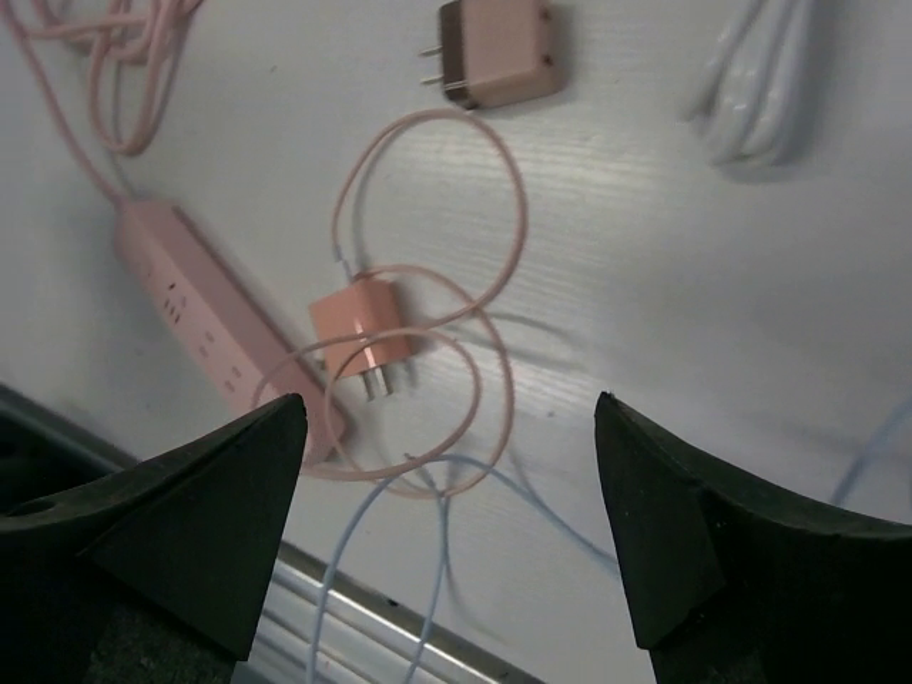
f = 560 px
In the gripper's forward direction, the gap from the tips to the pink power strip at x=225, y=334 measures 12 centimeters.
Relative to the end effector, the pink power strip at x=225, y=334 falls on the left.
